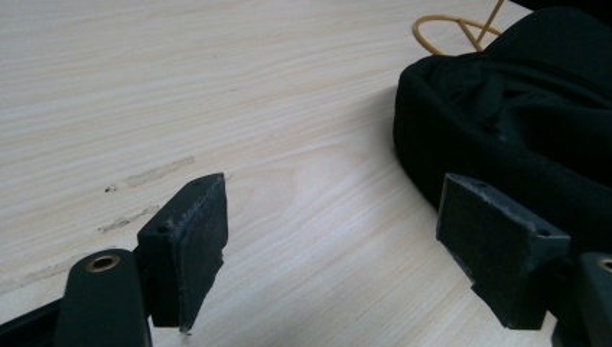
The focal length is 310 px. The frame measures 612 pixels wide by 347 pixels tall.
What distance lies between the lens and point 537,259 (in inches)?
2.60

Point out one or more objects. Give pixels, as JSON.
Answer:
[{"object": "cap", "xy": [505, 123]}]

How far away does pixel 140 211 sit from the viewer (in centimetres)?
16.6

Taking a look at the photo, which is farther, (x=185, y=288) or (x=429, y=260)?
(x=429, y=260)

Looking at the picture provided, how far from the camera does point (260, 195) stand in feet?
0.608

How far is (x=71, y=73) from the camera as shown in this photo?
0.231m

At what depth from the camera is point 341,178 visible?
0.205 metres

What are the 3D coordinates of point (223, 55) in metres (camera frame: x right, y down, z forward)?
(-0.075, -0.106, 0.280)

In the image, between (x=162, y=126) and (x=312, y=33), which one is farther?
(x=312, y=33)

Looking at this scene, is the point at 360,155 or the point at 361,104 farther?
the point at 361,104

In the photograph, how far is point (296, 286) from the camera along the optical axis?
0.153m

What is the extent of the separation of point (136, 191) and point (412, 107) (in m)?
0.176

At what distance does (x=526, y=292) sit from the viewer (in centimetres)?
6.8

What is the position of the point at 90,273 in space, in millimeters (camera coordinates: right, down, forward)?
(-42, 19, 61)

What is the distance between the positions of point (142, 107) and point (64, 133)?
4.9 centimetres

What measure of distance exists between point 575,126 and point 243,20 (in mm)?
305

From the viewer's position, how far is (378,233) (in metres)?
0.182

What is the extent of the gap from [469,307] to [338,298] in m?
0.069
